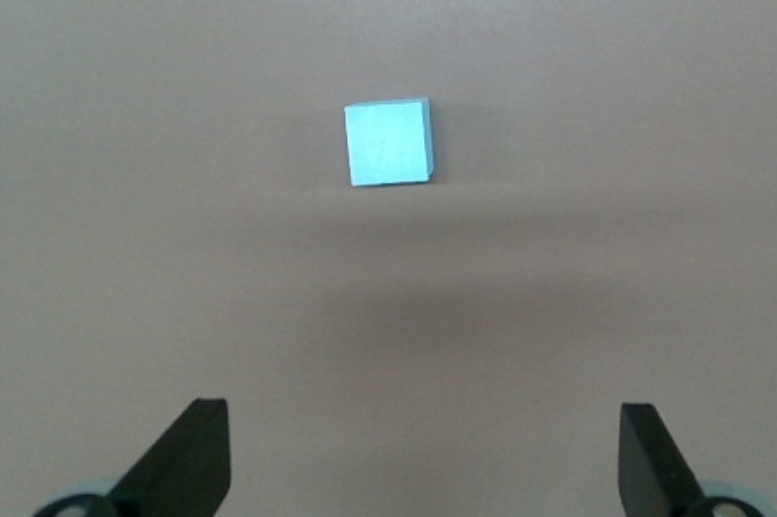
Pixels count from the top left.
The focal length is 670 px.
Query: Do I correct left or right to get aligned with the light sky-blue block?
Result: left
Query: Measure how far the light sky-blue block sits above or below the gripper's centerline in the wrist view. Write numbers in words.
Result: up by fifty-four millimetres
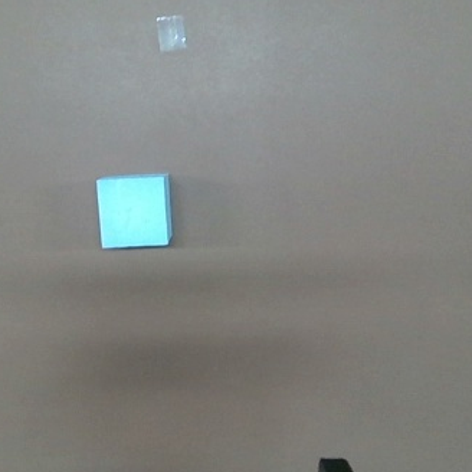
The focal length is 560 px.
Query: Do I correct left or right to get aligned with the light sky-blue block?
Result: left
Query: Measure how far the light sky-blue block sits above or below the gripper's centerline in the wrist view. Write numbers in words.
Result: up by eighty-two millimetres
